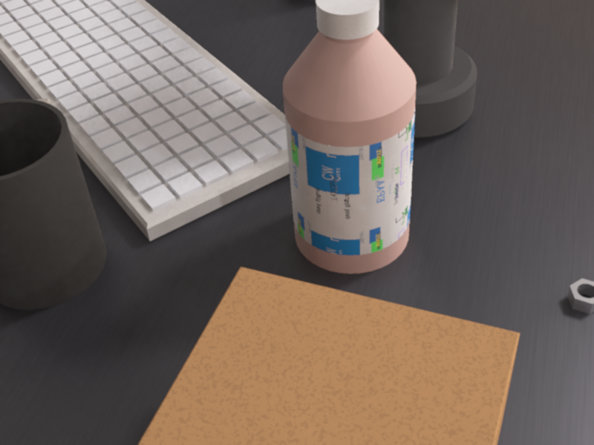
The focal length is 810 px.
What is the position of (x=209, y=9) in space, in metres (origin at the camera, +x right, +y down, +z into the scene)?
(-0.076, -0.186, 0.706)

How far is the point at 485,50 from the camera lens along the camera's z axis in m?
0.632

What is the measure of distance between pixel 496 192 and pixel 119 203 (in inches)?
9.40

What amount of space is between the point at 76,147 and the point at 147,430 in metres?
0.289

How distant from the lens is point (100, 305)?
461 mm

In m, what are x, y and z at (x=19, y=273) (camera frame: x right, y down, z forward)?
(-0.151, 0.028, 0.441)

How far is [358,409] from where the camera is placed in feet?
1.049

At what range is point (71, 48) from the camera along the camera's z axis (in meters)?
0.644

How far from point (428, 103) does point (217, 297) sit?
0.192 m

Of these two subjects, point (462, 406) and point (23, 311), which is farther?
point (23, 311)

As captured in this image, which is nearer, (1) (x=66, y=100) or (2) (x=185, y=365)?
(2) (x=185, y=365)

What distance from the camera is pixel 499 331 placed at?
343mm

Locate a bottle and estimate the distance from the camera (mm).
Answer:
(350, 141), 402 mm

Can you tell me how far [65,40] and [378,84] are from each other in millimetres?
351

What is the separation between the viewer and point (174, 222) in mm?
498

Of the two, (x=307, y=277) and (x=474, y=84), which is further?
(x=474, y=84)

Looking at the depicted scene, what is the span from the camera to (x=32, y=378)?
1.399 ft

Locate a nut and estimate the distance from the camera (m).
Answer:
(579, 300), 0.432 m

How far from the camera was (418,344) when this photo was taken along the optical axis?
13.42 inches
